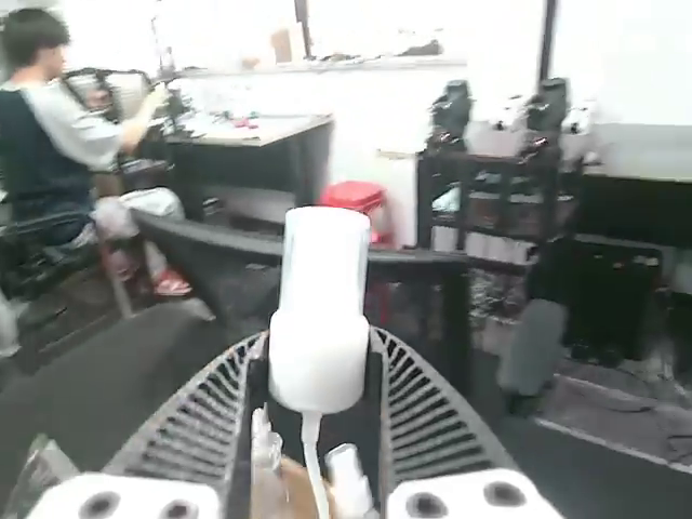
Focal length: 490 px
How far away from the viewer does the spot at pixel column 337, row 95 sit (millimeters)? Maybe 2116 mm.
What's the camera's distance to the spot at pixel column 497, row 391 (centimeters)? Around 53.2 cm.
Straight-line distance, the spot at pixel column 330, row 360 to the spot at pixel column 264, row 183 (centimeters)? Close to 230.2 cm.
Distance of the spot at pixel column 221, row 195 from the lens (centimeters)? About 252.7 cm.
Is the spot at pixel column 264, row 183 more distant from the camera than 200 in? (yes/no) no
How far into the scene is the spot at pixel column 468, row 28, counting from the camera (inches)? Approximately 68.6 in.
